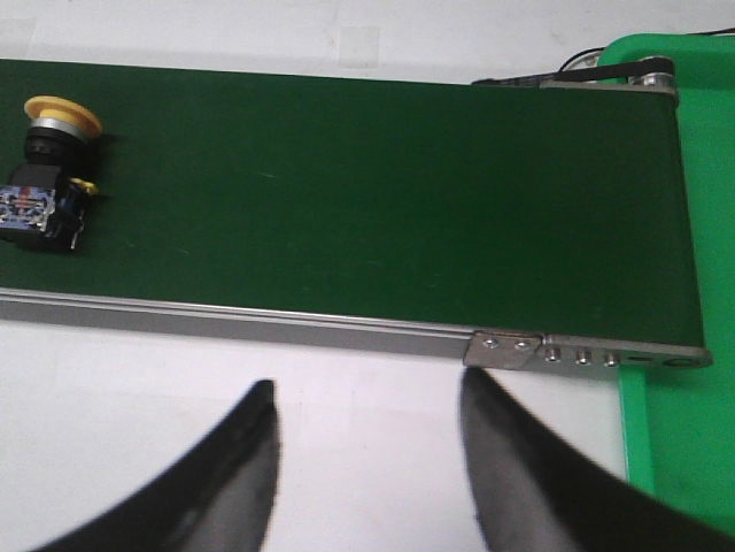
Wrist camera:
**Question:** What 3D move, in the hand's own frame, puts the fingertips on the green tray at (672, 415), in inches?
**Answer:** 6.8 in right, 5.0 in down, 7.1 in forward

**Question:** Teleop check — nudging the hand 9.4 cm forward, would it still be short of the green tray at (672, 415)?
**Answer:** yep

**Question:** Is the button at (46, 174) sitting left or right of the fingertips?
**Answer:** left

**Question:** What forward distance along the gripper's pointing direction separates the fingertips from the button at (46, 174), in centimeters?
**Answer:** 19.4 cm

